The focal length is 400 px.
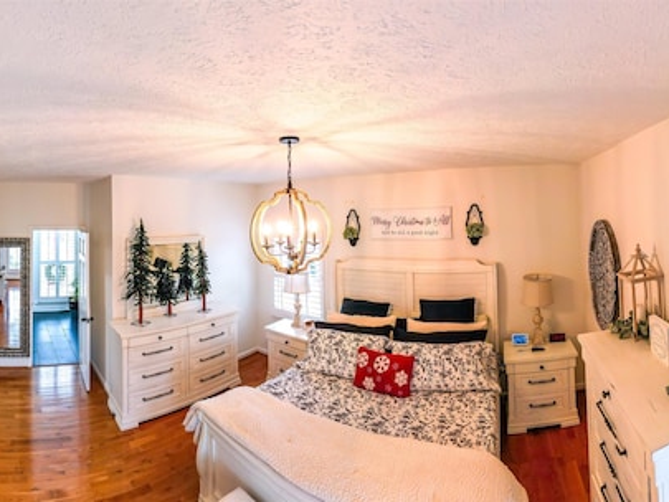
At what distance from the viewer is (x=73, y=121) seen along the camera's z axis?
191 centimetres

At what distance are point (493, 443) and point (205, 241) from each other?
363cm

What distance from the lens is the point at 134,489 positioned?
2.69m

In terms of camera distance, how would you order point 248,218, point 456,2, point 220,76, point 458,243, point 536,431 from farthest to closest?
point 248,218
point 458,243
point 536,431
point 220,76
point 456,2

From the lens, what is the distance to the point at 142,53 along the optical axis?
1.23 m

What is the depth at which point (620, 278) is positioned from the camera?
284 centimetres

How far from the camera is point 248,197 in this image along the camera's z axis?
538 cm

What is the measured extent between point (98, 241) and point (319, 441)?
356cm

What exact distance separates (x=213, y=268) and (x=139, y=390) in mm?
1761

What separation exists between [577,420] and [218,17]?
4.15 meters

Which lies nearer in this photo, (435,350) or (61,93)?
(61,93)

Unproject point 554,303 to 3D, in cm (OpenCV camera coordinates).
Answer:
(207, 50, 417)

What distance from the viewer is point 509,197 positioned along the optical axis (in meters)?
4.23

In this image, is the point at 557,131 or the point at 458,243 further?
the point at 458,243

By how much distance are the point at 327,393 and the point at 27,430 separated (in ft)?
9.17

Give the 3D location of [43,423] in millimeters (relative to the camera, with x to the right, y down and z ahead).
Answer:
(-2752, 1628, 3473)

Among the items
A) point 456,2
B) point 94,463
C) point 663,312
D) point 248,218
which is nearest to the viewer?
point 456,2

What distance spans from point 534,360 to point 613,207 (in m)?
1.38

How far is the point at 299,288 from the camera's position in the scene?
14.7ft

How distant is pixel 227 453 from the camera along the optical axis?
2364 mm

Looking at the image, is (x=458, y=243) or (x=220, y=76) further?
(x=458, y=243)

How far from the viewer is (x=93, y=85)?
1.47 meters

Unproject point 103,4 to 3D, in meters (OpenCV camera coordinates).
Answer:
(-0.59, -0.63, 0.96)
